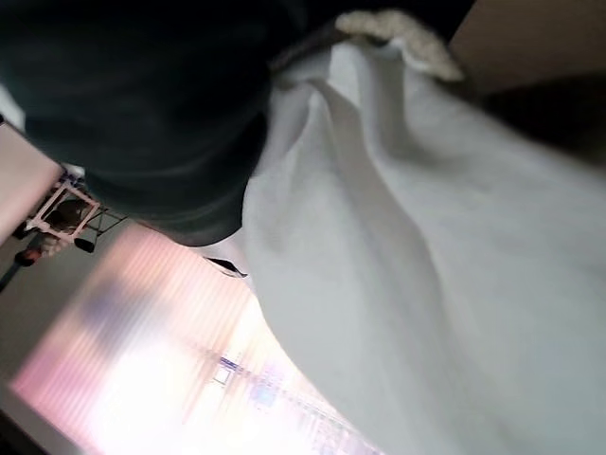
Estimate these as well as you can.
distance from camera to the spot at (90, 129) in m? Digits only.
0.12
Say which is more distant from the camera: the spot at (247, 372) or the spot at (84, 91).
spot at (247, 372)
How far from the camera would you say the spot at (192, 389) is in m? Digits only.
1.61
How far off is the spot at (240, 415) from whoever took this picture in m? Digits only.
1.52
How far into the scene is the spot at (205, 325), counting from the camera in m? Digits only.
1.73
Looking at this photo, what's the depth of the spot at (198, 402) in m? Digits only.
1.58
